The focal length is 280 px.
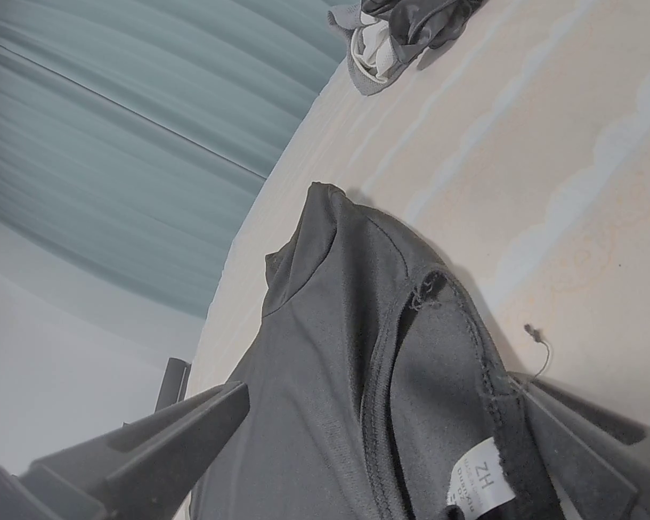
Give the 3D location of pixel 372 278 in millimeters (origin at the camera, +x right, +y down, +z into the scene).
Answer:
(28, 11, 160)

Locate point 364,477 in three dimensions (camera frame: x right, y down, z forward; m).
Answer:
(0.015, 0.103, 0.110)

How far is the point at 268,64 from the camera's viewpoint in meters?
1.20

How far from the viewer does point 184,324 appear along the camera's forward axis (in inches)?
96.24

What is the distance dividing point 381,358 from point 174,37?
1662 mm

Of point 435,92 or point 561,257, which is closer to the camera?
point 561,257

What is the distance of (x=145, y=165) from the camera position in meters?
1.52

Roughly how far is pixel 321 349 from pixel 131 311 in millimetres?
2674

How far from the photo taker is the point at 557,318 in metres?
0.07

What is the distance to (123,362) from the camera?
6.555ft

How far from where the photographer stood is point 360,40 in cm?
28.6

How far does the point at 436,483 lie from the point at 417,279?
86 millimetres

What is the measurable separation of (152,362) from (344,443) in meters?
2.62

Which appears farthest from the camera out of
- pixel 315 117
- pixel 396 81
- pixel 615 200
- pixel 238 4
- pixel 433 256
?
pixel 238 4

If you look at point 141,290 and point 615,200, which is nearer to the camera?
point 615,200

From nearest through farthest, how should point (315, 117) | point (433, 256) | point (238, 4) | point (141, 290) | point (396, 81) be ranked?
point (433, 256)
point (396, 81)
point (315, 117)
point (238, 4)
point (141, 290)

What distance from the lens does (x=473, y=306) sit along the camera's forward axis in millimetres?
98

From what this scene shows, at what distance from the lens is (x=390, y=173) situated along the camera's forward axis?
0.21m

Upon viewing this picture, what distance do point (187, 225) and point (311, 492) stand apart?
78.90 inches

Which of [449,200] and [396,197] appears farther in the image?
[396,197]

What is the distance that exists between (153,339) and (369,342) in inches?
104.96

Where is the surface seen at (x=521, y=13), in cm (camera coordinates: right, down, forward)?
(13.7, -18.2, 12.4)

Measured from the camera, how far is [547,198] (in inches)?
3.33
